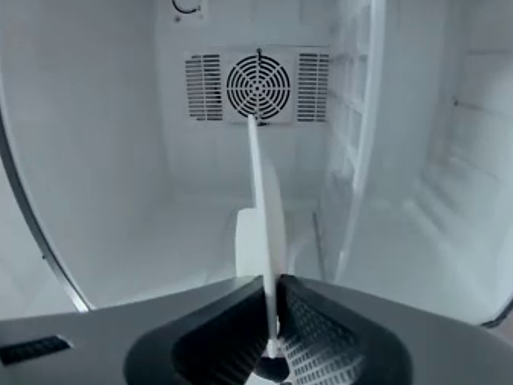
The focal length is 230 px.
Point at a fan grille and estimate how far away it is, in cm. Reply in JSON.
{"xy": [258, 85], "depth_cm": 27.6}
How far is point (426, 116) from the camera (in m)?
0.288
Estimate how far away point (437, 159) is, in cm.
29.1
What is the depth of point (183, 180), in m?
0.336
